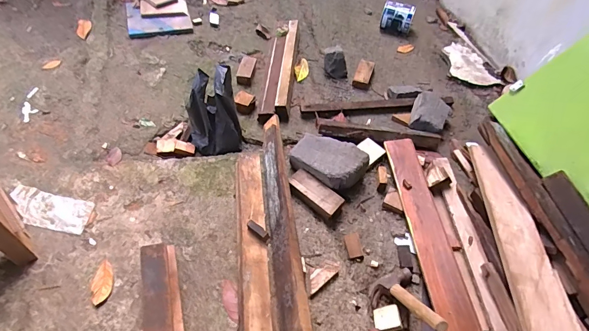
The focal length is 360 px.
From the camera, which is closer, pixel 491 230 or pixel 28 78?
pixel 491 230

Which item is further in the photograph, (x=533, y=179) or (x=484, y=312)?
(x=533, y=179)

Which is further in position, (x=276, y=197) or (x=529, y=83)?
(x=529, y=83)

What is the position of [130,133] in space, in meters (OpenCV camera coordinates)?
(-0.516, -0.100, 1.150)

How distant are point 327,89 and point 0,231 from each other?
102.5 centimetres

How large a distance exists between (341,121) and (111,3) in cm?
118.3

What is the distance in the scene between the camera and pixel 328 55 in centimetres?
133.3

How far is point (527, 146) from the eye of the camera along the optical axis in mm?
1045

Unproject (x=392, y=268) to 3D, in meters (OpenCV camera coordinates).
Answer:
(0.246, 0.258, 0.916)

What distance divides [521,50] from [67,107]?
1615 millimetres

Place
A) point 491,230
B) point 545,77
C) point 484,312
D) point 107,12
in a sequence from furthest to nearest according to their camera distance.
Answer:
point 107,12, point 545,77, point 491,230, point 484,312

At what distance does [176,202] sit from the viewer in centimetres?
99.7

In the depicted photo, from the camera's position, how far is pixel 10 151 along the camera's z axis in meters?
1.082

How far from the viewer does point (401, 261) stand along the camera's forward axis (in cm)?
91.6

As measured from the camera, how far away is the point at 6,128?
1132 mm

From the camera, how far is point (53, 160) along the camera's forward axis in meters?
1.067

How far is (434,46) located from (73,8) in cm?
156.4

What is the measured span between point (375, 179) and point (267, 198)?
0.322m

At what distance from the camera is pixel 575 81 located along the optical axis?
3.217ft

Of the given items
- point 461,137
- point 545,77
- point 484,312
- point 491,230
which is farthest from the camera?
point 461,137

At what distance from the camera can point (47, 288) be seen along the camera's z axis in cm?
83.8

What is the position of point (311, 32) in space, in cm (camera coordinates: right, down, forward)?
(7.2, -56.0, 153.9)

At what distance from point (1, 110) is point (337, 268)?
117.4cm
